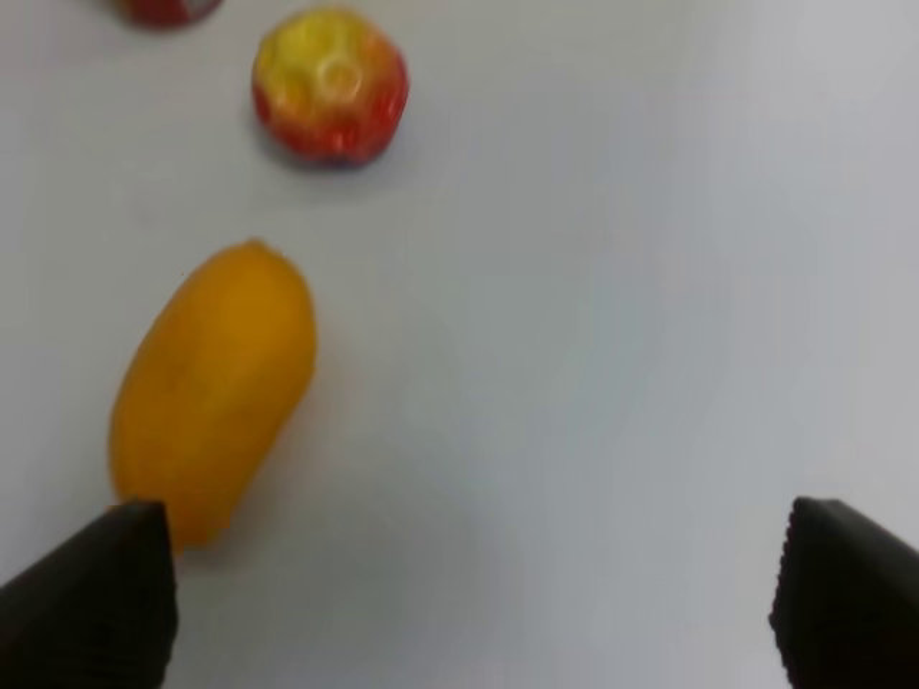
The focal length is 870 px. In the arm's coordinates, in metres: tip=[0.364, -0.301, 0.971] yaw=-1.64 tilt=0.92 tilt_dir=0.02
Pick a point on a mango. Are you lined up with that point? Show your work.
Mango: at (216, 395)
Going straight down, the gripper lands: below the picture
Offset right in the picture ≈ -0.093 m
Offset up in the picture ≈ 0.095 m
Picture right, in the arm's axes = (cos(yaw), sin(yaw)) = (cos(-1.64), sin(-1.64)) = (-0.069, -0.998)
Picture up, in the arm's axes = (-sin(yaw), cos(yaw)) = (0.998, -0.069)
Move = offset right * picture right + offset up * picture up = -0.093 * (-0.069, -0.998) + 0.095 * (0.998, -0.069) = (0.101, 0.086) m
Goal = tip + move = (0.364, -0.301) + (0.101, 0.086) = (0.465, -0.215) m
Length of the move = sqrt(0.101^2 + 0.086^2) = 0.133 m
Lined up (within 0.02 m)? 0.133 >= 0.02, so no
